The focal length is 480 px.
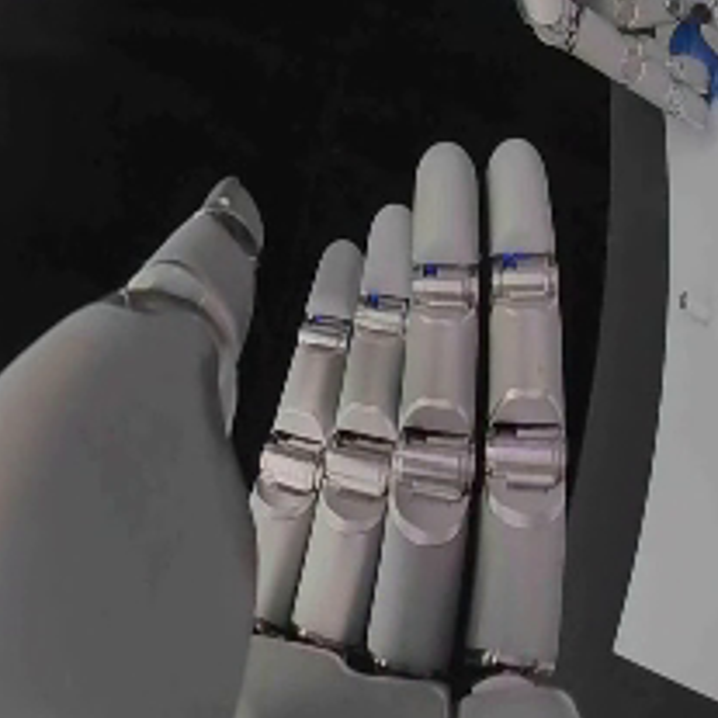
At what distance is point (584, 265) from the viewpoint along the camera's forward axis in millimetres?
644

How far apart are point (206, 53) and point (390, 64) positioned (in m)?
0.298

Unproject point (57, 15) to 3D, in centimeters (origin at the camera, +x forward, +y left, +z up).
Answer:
(71.2, 56.3, 57.4)

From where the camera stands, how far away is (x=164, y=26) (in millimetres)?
700

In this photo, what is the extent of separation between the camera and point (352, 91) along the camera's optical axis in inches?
26.67

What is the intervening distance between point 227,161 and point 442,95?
1.088ft

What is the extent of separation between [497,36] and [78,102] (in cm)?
70.7

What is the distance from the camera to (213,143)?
2.132 ft

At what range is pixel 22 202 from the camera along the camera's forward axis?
615mm

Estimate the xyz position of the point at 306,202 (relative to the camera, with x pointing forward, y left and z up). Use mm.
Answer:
(637, 67, 172)

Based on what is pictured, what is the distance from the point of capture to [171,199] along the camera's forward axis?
629mm

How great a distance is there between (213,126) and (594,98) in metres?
0.598

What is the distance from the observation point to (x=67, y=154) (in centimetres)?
63.8

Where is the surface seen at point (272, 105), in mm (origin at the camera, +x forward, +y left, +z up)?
(668, 117, 307)

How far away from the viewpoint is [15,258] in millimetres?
594

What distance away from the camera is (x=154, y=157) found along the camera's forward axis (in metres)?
0.641

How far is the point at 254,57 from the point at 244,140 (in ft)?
0.439
